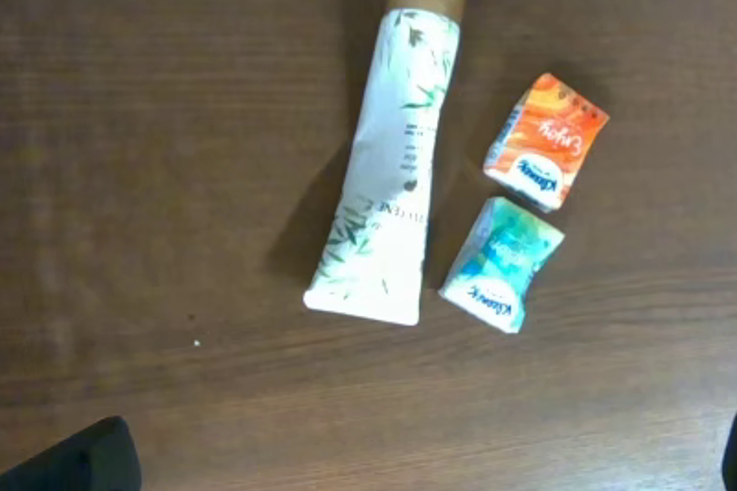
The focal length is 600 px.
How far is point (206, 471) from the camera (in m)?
0.355
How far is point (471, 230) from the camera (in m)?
0.390
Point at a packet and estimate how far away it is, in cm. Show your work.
Pixel: (510, 247)
Edge pixels: (476, 317), (528, 212)
Size in pixels = √((528 - 476)² + (317 - 212)²) = 117 px
Real size ≈ 7.3 cm
Distance = focal length × real size / size in pixels = 600 × 7.3 / 117 = 37.4 cm
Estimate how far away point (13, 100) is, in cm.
34.3
